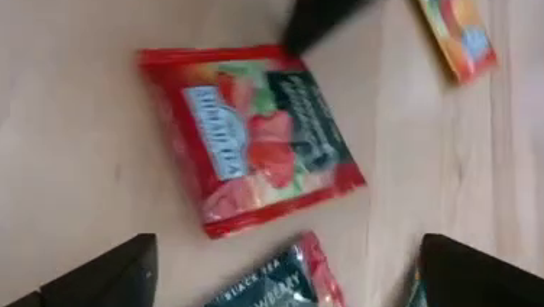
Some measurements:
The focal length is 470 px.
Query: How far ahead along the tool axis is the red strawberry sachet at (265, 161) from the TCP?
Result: 6.2 cm
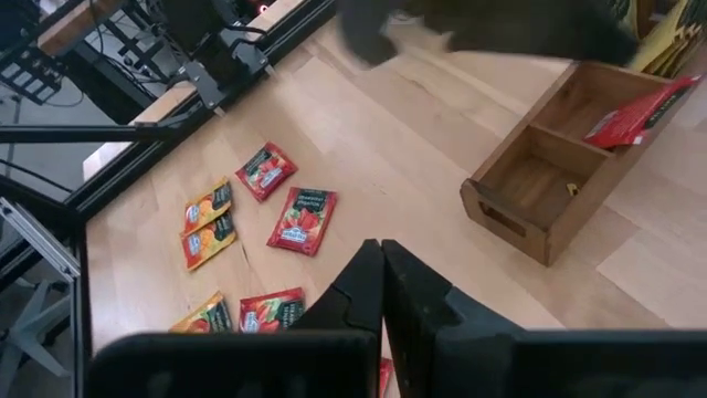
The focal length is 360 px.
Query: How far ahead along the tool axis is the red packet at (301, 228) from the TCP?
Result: 26.2 cm
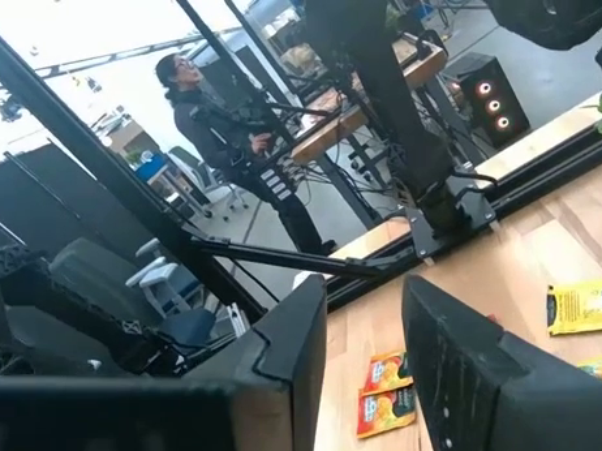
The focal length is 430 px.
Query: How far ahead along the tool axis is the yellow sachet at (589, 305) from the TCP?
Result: 26.9 cm
